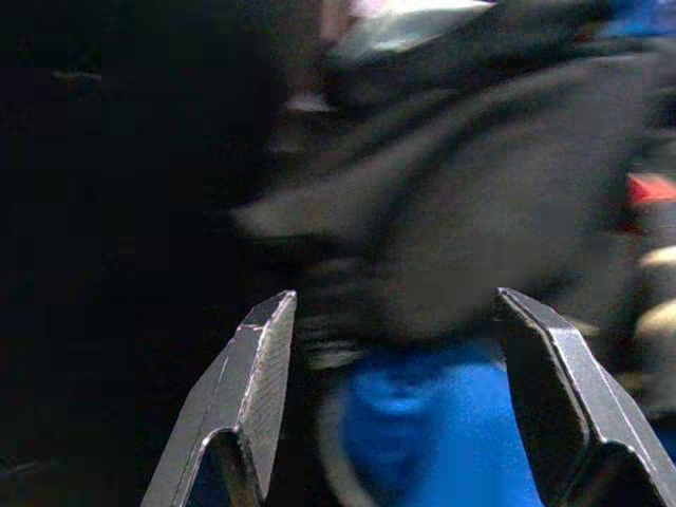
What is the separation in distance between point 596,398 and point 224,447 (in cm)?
6.1

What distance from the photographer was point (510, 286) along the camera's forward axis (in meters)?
0.159

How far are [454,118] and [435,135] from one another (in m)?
0.012

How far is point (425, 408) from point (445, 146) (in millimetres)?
112

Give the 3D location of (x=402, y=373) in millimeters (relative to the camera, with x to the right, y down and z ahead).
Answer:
(25, 50, 179)

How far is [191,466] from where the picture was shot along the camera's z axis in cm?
6.3

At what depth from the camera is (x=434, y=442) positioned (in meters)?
0.167

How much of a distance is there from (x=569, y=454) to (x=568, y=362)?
15 mm

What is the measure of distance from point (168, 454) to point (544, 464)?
67mm

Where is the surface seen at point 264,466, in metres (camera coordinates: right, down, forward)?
(-0.014, 0.039, 0.079)

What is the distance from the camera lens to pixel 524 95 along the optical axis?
18.5 centimetres

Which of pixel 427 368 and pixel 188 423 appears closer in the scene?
pixel 188 423

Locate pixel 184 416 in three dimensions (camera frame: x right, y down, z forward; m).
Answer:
(-0.027, 0.027, 0.072)

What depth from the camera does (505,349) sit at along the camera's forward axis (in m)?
0.106

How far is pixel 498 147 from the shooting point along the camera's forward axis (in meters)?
0.178

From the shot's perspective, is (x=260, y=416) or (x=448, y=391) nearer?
(x=260, y=416)

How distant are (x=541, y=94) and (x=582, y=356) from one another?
0.466 feet

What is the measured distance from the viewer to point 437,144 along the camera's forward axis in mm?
194

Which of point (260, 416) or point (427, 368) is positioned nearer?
point (260, 416)

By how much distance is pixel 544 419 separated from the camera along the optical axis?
81 mm

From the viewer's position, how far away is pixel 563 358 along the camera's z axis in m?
0.078
